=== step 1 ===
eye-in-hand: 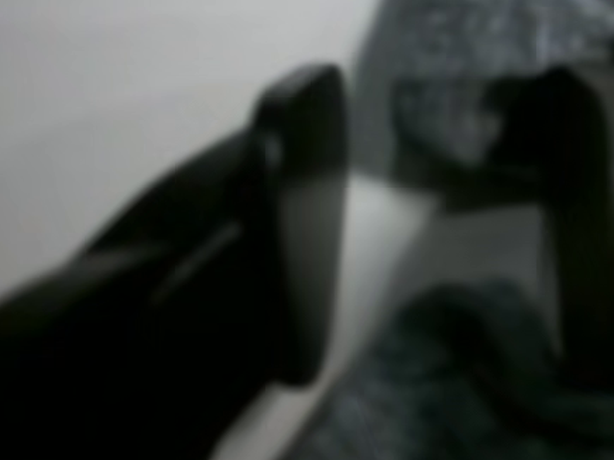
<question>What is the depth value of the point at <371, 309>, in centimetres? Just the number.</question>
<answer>12.4</answer>
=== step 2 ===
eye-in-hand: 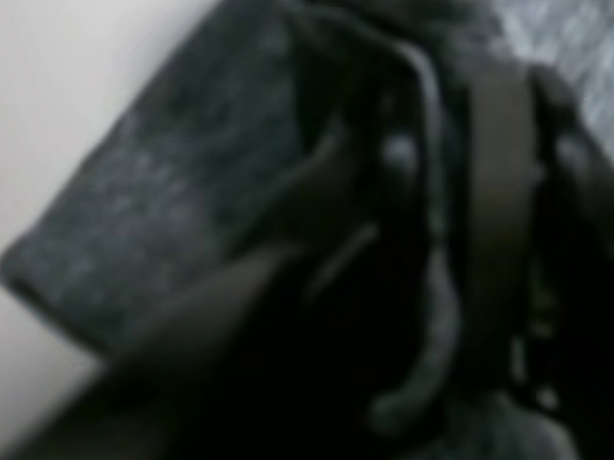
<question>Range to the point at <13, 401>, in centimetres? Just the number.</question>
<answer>15.0</answer>
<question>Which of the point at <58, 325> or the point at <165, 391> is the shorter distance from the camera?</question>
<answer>point at <165, 391></answer>
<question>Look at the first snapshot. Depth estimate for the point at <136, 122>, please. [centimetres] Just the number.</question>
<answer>12.6</answer>
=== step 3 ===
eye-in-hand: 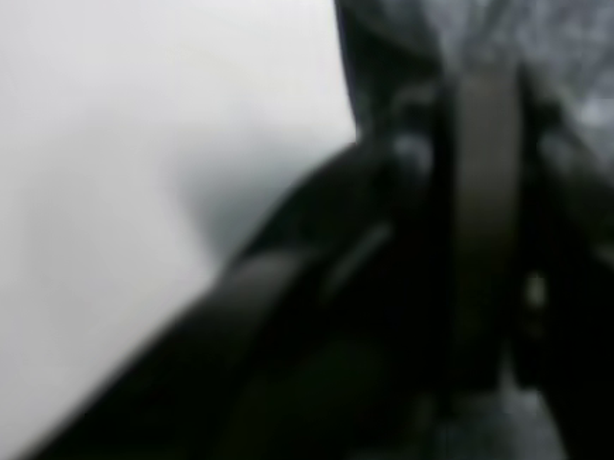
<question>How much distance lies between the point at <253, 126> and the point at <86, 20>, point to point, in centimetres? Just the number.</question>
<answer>5.1</answer>
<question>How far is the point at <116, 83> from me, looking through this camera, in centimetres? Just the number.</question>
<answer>20.2</answer>
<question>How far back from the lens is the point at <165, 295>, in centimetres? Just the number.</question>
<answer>19.1</answer>
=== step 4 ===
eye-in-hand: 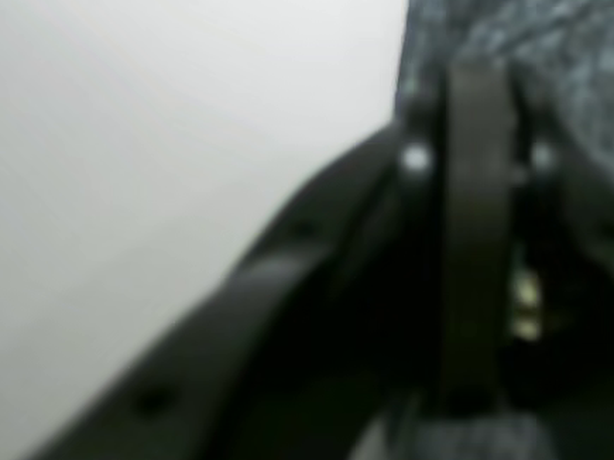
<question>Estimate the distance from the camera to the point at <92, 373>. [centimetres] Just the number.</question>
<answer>12.6</answer>
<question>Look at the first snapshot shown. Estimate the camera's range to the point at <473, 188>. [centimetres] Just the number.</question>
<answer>11.9</answer>
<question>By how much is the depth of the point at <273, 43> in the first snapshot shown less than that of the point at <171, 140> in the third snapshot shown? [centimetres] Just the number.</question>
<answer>7.5</answer>
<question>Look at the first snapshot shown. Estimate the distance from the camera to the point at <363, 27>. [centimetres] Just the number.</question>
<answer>12.1</answer>
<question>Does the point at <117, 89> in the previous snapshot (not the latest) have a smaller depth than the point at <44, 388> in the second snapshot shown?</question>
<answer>No</answer>
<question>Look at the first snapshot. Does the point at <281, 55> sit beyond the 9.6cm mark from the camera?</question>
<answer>Yes</answer>
